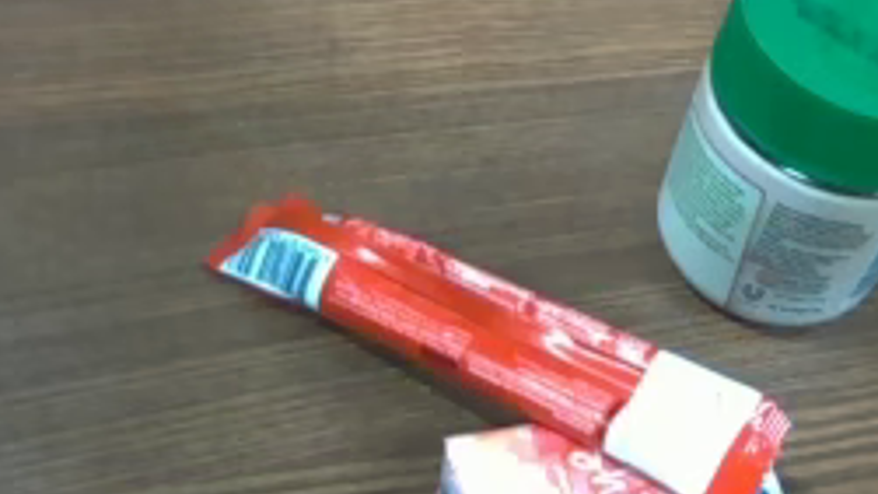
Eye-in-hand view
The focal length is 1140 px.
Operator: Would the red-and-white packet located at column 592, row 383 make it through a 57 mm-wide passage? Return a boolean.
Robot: true
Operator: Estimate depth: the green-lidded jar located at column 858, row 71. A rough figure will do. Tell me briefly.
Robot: 254 mm or so.
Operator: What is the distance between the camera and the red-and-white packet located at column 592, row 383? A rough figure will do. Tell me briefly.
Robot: About 255 mm from the camera.
